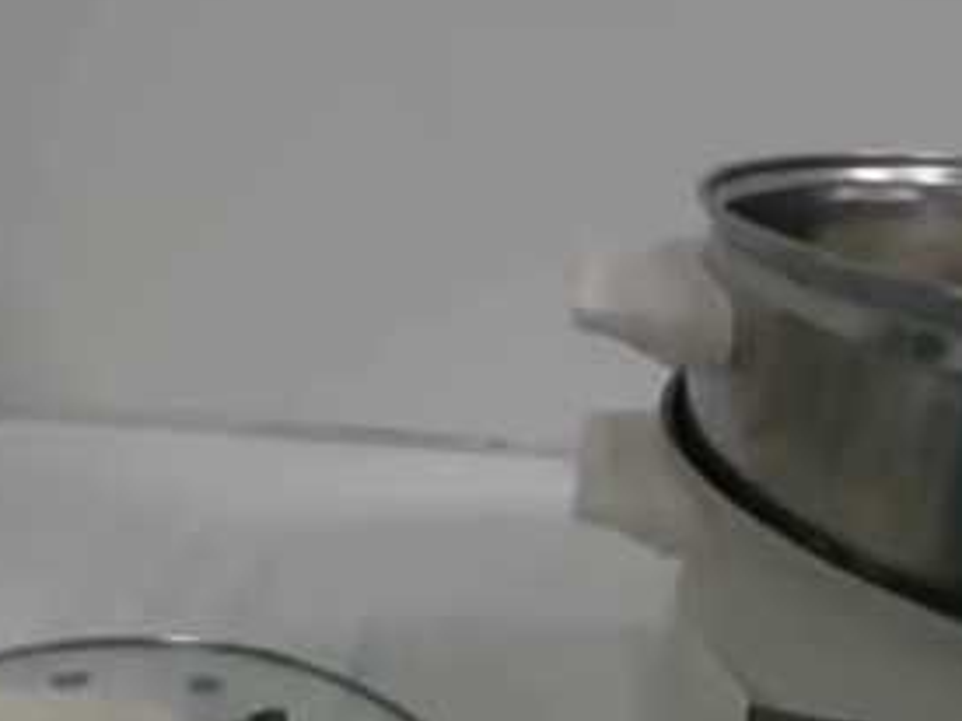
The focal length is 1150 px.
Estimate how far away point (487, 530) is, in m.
0.619
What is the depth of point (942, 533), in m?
0.260
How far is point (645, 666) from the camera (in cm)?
50.7
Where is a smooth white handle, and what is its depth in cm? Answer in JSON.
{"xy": [648, 302], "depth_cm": 32.5}
